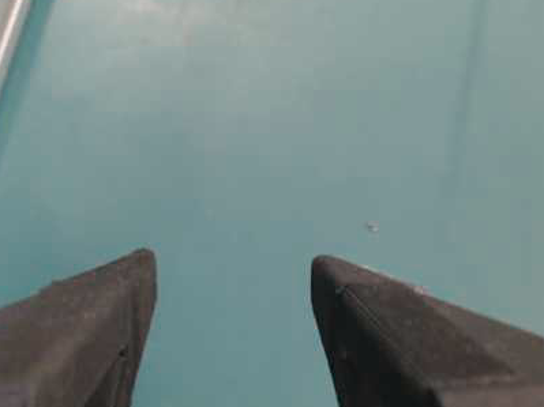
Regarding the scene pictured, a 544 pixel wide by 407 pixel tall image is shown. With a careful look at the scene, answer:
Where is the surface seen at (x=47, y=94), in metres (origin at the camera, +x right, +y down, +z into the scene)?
(-0.071, -0.035, 0.272)

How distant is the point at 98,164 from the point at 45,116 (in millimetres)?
24

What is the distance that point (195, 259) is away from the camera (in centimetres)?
25.1

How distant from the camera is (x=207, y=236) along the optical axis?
0.835ft

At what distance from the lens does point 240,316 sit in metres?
0.244

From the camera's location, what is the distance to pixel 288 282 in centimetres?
25.0

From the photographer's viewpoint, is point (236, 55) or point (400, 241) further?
point (236, 55)

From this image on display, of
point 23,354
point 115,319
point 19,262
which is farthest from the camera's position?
point 19,262

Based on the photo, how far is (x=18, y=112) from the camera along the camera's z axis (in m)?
0.268

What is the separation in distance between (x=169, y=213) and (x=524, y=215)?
10.7 centimetres

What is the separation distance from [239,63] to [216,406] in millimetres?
114

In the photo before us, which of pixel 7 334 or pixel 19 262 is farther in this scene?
pixel 19 262

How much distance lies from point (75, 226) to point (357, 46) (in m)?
0.112

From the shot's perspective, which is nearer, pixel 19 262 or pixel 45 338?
pixel 45 338

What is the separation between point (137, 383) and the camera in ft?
0.761

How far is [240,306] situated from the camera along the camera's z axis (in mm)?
245

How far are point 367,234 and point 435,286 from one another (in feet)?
0.081

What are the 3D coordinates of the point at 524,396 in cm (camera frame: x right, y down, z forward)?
(2.2, 1.7, 7.8)

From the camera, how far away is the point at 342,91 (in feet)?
0.929

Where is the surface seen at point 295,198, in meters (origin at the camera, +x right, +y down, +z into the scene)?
(0.007, -0.002, 0.263)

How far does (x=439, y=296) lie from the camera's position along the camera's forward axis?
25.3 cm

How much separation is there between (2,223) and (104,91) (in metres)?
0.055

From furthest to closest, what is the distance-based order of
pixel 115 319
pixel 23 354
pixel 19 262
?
pixel 19 262
pixel 115 319
pixel 23 354
